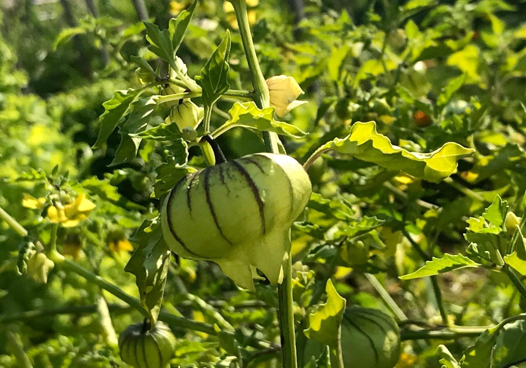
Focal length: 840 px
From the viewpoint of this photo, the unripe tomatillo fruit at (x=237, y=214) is twenty-four centimetres away.
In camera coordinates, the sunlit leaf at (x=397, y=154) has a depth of twenty-five centimetres.
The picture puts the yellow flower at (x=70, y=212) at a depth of thirty-eight centimetres.
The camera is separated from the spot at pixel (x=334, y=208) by thirty-three centimetres.
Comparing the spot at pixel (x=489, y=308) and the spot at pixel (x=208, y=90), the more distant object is the spot at pixel (x=489, y=308).
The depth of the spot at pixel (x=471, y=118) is thirty-nine centimetres.
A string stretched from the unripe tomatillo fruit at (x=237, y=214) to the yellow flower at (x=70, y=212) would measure sixteen centimetres.
